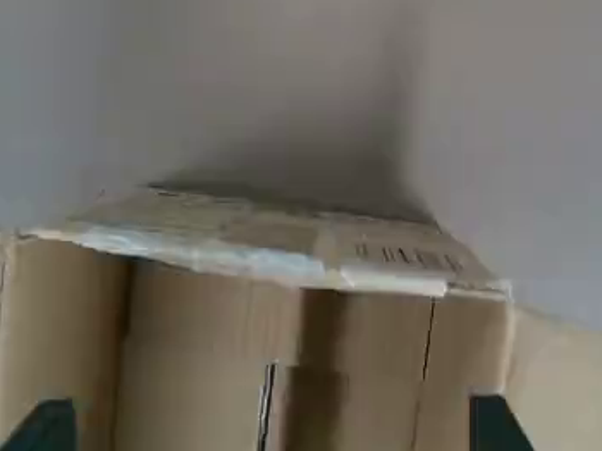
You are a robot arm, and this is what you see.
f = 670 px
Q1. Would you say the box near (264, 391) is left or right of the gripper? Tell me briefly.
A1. left

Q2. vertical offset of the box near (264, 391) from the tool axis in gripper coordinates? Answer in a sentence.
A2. The gripper should go 15.2 cm down.

